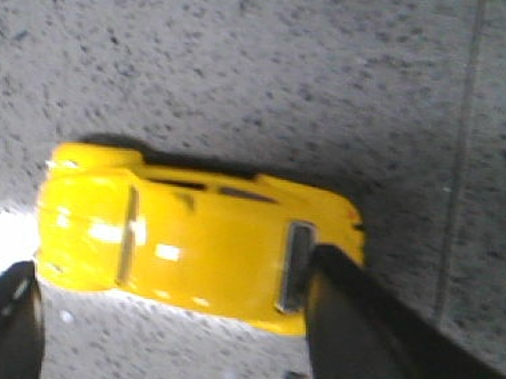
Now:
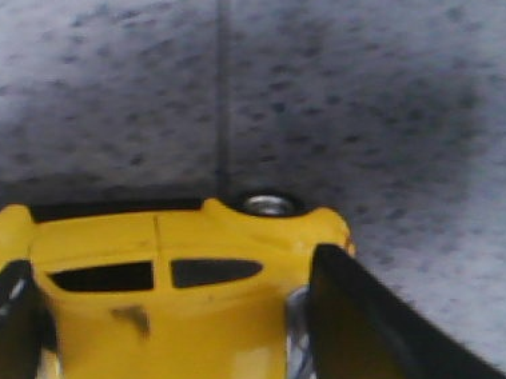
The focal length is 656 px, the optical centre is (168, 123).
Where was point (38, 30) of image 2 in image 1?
[345, 63]
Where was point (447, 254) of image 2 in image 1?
out of view
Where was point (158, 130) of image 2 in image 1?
[411, 147]
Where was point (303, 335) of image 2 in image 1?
moved
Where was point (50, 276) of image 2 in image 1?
moved
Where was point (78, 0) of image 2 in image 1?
[376, 49]
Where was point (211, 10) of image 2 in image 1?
[467, 72]
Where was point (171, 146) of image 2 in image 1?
[418, 160]
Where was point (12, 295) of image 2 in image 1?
on the gripper
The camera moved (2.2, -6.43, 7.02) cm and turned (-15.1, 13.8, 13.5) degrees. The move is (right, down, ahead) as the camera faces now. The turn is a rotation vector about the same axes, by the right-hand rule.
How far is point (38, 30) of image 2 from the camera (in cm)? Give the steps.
Same point in image 1: (345, 63)
Lens distortion: small
With the camera's turn undone = (345, 63) rotated by (15.1, -13.8, -13.5) degrees = (149, -137)
Disparity in y = -137 - 30 = -167 px
Pixels from centre = -137 - 123 = -260 px
Depth = (focal length * move down - pixels from centre * move ahead) / disparity = (656 * (-6.43) - (-260) * 7.02) / (-167) = (-4218.08 - (-1825.2)) / (-167) = -2392.88 / (-167) = 14.3 cm
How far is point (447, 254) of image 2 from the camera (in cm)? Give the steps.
Same point in image 1: out of view, so can't triangulate
Depth ≈ 16.6 cm
